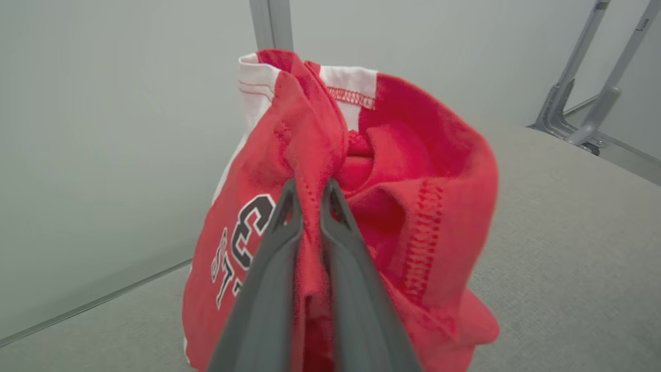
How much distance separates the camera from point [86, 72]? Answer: Roughly 380mm.
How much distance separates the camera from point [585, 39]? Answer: Roughly 915mm.
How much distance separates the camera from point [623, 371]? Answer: Roughly 263mm.
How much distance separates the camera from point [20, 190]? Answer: Roughly 432mm.
